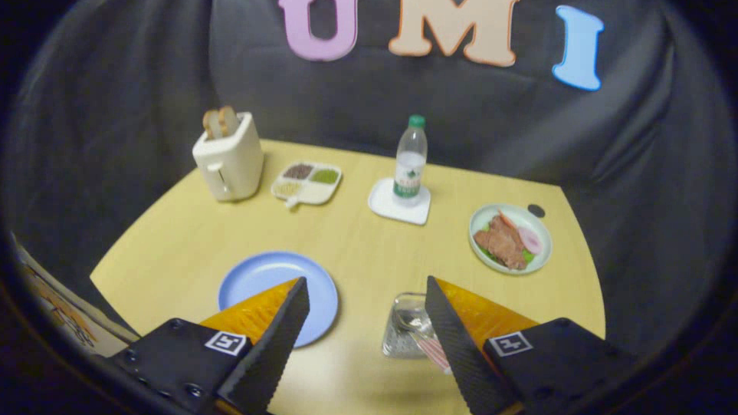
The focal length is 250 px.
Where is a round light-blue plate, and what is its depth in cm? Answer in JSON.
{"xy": [268, 274], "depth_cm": 39.1}
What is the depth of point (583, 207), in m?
0.622
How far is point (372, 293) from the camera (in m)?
0.385
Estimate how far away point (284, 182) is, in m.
0.594
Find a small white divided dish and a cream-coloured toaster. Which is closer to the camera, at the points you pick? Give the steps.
Small white divided dish: at (306, 182), depth ≈ 59.6 cm
Cream-coloured toaster: at (230, 163), depth ≈ 48.0 cm
Compare the depths: 48.0 < 59.6
Answer: cream-coloured toaster
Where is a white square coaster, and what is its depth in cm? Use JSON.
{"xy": [401, 202], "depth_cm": 55.2}
